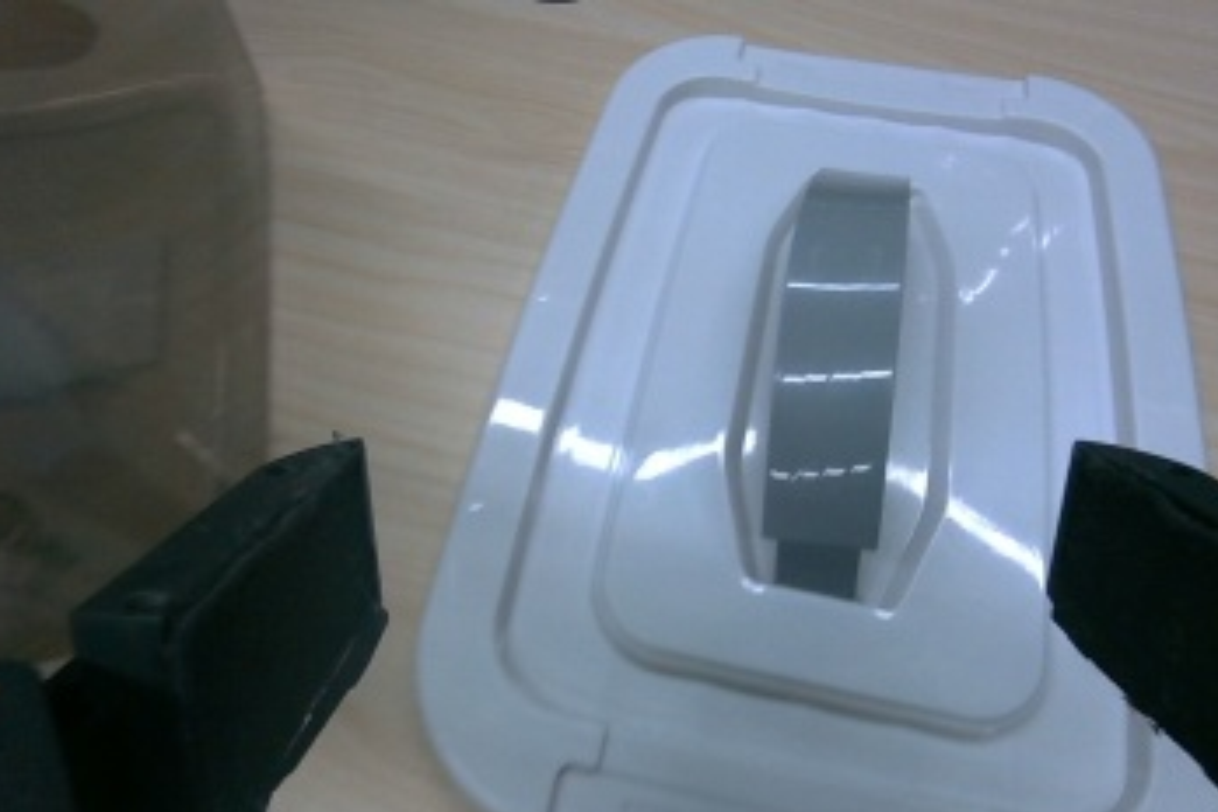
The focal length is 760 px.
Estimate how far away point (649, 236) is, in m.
0.229
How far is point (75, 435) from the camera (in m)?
0.201
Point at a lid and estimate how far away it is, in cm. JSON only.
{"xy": [680, 691], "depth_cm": 16.8}
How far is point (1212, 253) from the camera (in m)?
0.221
